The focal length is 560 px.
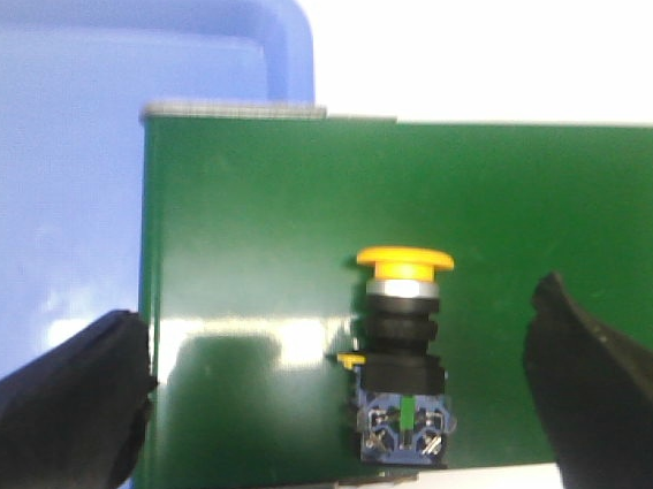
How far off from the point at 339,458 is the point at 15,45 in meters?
0.265

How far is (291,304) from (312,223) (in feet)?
0.116

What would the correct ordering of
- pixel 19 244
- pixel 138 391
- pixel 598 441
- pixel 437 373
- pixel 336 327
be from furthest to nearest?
pixel 19 244 > pixel 336 327 > pixel 437 373 > pixel 138 391 > pixel 598 441

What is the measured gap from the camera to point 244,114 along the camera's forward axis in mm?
246

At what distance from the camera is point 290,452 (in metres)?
0.225

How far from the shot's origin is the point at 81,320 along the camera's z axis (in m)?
0.281

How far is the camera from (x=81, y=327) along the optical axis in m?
0.281

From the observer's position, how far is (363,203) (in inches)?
9.73

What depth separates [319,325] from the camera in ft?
0.774

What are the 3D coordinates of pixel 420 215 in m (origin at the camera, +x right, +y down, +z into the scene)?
(0.042, -0.013, 0.250)

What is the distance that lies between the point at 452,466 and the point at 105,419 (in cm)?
17.2

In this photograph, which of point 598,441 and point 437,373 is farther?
point 437,373

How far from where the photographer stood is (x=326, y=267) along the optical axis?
24.0cm

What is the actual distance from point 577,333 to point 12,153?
0.291 meters

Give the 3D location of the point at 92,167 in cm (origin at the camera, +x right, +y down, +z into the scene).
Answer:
(-12.1, -4.0, 29.6)

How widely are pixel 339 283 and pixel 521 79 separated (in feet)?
0.636

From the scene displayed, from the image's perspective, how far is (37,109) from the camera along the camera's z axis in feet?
0.979

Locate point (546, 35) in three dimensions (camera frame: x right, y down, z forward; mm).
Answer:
(140, -133, 351)

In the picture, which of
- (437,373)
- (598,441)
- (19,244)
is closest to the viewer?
(598,441)

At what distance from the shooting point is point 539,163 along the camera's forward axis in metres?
0.261

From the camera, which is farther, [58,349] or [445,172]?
[445,172]

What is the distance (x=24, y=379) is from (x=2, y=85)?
0.891ft

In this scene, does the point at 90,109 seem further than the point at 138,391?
Yes
